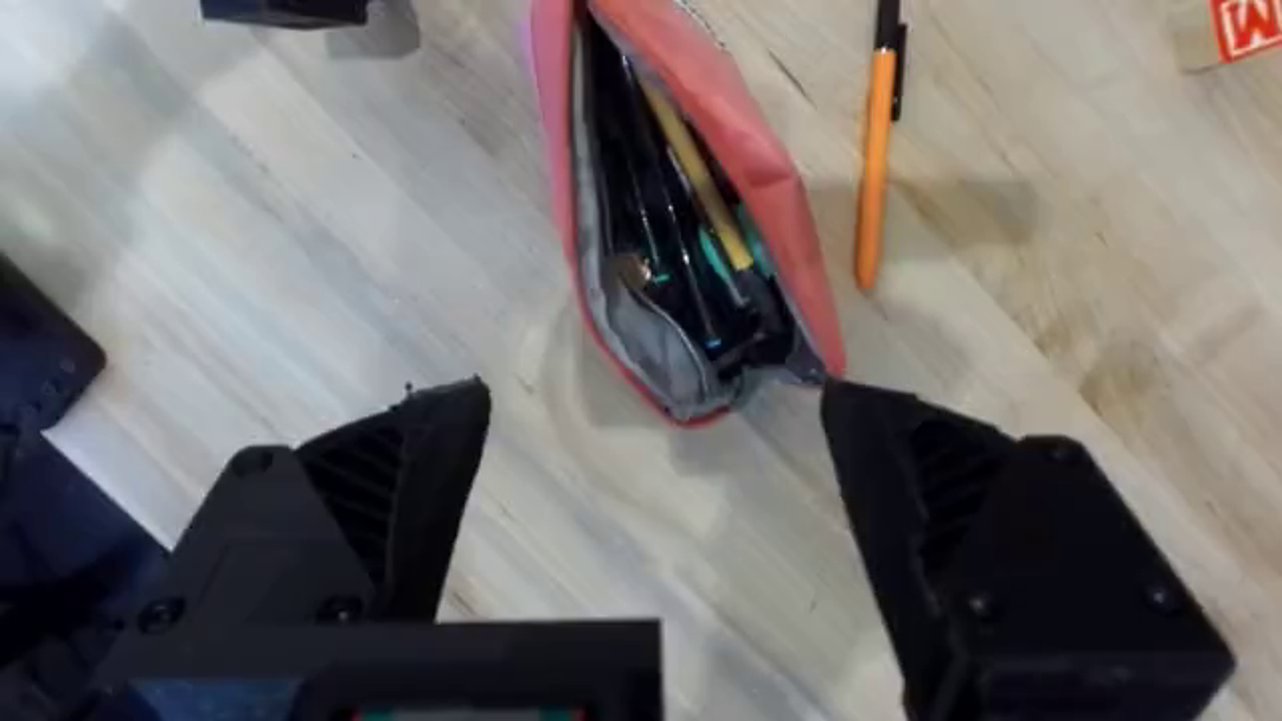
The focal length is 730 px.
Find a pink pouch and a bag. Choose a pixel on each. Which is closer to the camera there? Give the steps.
Pink pouch: pixel (656, 33), depth: about 28.4 cm
Bag: pixel (678, 191), depth: about 34.2 cm
Comparison: 28.4 < 34.2
Answer: pink pouch
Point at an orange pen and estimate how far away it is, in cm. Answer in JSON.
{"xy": [870, 233], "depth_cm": 36.2}
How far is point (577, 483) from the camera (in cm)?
41.2
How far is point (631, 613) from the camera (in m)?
0.42
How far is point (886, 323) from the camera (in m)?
0.38
